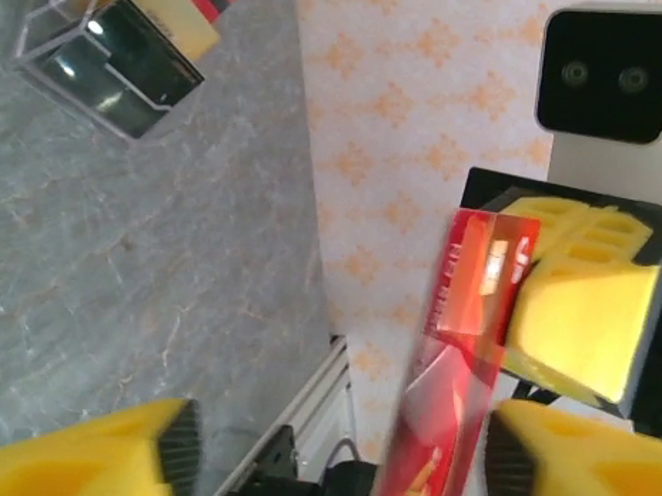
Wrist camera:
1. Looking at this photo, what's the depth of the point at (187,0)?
Depth: 13.6 in.
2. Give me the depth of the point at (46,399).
Maybe 12.6 in.
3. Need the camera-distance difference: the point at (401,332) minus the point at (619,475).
Around 27.7 in, I think.
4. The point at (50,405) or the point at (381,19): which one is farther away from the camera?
The point at (381,19) is more distant.
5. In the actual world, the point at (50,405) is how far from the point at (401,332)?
About 20.5 in apart.
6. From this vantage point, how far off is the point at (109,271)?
It's about 14.4 in away.
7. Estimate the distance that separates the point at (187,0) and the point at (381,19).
15.9 in
